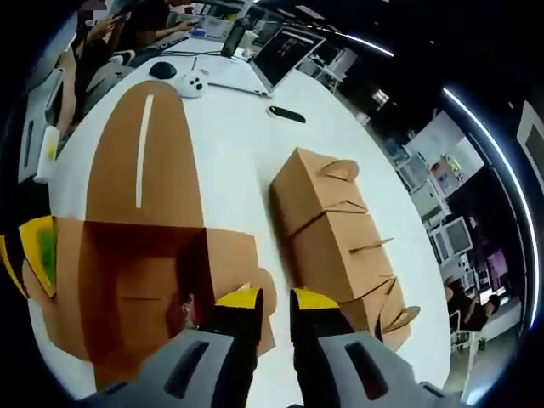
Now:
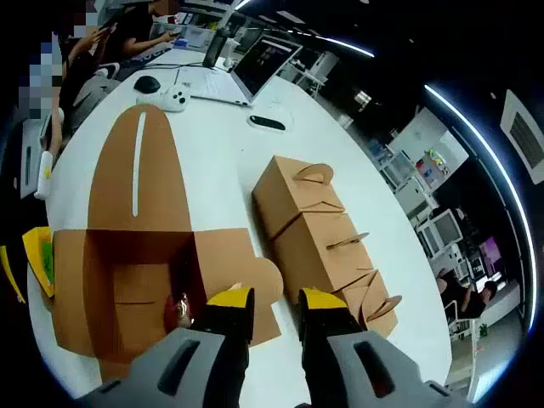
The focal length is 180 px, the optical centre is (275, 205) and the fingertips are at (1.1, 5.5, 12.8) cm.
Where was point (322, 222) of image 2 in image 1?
[346, 223]
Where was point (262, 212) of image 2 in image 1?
[281, 208]
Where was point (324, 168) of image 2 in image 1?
[349, 165]
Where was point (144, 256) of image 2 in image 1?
[150, 251]
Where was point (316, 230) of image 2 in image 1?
[339, 232]
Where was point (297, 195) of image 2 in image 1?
[320, 193]
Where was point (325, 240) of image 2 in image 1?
[348, 243]
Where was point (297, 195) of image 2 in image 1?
[321, 192]
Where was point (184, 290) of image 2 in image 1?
[191, 291]
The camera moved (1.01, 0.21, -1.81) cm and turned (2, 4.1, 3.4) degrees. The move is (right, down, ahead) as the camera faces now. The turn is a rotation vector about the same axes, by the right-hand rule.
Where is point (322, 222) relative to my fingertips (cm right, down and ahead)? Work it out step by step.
Same point in image 1: (346, 223)
Lens distortion: too large to triangulate
Estimated depth ≈ 21.0 cm
Right of the camera = (x - centre x) · depth / focal length = (322 - 275) · 21.0 / 180 = 5.5 cm
Down from the camera = (y - centre y) · depth / focal length = (222 - 205) · 21.0 / 180 = 2.0 cm
Offset = (right, down, depth) - fingertips = (5.5, 2.0, 21.0) - (1.1, 5.5, 12.8) = (4.4, -3.5, 8.2) cm
Would the fingertips close on that exact spot? no
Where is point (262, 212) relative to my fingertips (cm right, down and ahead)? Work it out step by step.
Same point in image 1: (281, 208)
Lens distortion: small
Without the rotation = (281, 208) rotated by (-2, -4.1, -3.4) degrees = (268, 214)
Disparity in x = 268 - 262 = 6 px, too small to triangulate
Estimated depth ≈ 26.9 cm
Right of the camera ≈ -2.1 cm
Down from the camera ≈ 1.2 cm
Offset = (right, down, depth) - fingertips = (-2.1, 1.2, 26.9) - (1.1, 5.5, 12.8) = (-3.2, -4.3, 14.1) cm
Would the fingertips close on that exact spot? no
